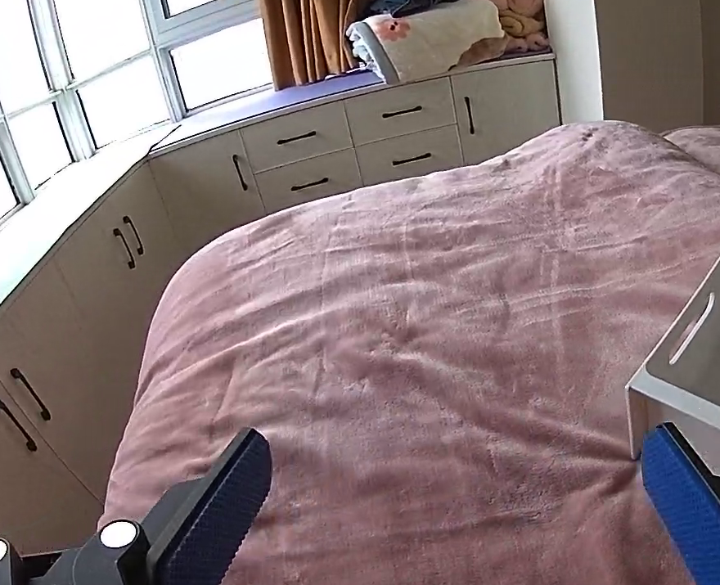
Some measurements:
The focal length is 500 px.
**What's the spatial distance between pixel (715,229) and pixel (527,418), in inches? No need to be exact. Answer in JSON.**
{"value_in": 12}

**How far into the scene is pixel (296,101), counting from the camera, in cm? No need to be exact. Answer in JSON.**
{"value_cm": 160}

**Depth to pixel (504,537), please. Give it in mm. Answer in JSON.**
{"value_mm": 311}

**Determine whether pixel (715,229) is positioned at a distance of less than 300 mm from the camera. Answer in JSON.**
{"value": false}

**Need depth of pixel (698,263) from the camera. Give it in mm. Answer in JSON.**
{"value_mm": 434}

